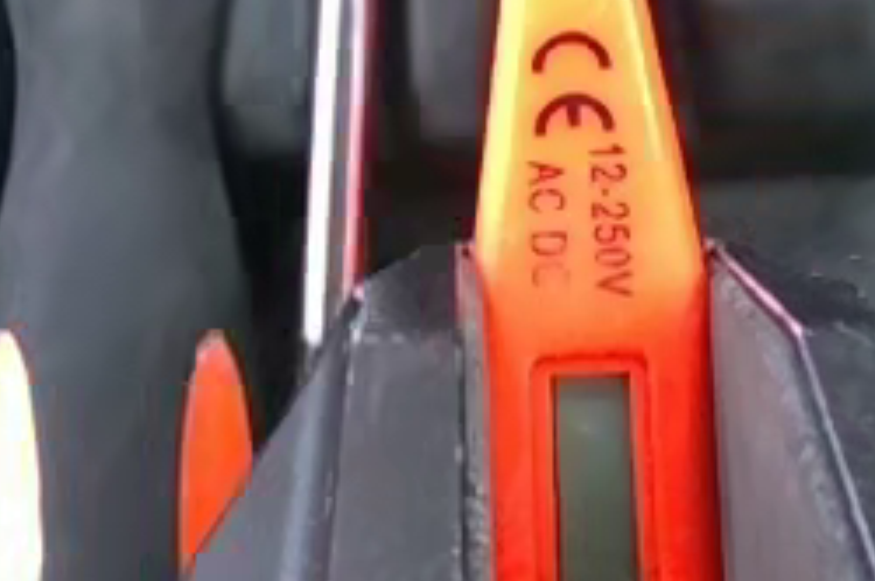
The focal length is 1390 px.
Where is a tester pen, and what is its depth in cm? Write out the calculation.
Location: (575, 393)
Endpoints: (485, 291), (705, 286)
Apparent span = √((705 - 485)² + (291 - 286)²) = 220 px
Physical span ≈ 1.5 cm
Depth = focal length × physical span / apparent span = 1390 × 1.5 / 220 = 9.5 cm
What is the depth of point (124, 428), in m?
0.104
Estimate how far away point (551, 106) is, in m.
0.098
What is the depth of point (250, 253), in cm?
11.7
